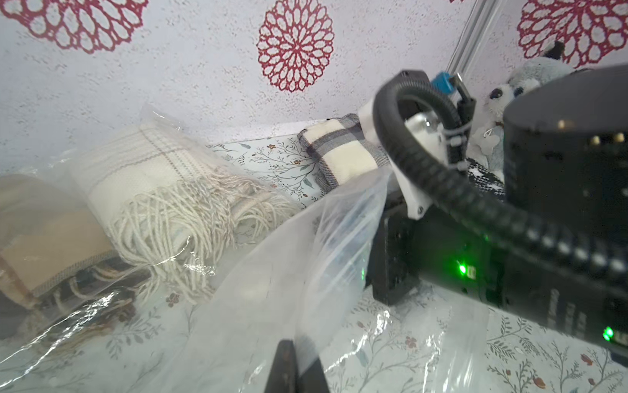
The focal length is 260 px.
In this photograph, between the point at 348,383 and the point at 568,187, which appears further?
the point at 348,383

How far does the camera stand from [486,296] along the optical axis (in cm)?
14.0

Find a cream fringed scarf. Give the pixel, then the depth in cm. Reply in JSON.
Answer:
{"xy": [151, 178], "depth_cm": 33.4}

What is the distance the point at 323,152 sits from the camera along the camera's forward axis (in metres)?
0.470

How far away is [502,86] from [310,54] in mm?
353

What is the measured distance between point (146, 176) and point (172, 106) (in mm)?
219

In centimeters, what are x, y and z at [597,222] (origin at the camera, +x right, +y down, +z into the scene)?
(9.6, 0.8, 9.1)

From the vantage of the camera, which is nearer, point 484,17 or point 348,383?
point 348,383

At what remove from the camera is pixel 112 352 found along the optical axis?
0.257m

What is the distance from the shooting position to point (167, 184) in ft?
1.090

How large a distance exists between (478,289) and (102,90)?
22.87 inches

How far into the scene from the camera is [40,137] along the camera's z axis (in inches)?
17.07

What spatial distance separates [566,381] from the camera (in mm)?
293

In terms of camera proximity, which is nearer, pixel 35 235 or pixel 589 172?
pixel 589 172

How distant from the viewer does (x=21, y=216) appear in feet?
0.908

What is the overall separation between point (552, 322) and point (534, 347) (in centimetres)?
27.4

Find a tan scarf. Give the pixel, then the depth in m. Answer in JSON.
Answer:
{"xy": [19, 226], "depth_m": 0.269}

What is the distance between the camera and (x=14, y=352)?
9.80 inches

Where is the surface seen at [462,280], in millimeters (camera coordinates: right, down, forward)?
(84, 45, 147)
